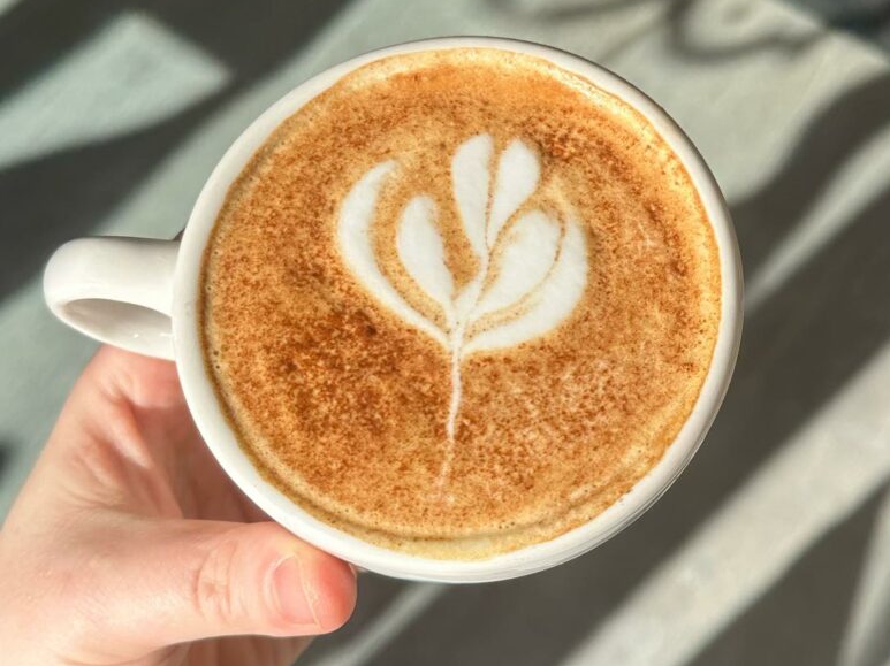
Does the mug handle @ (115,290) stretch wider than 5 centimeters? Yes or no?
no
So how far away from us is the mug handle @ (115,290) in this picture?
30.8 centimeters or so.
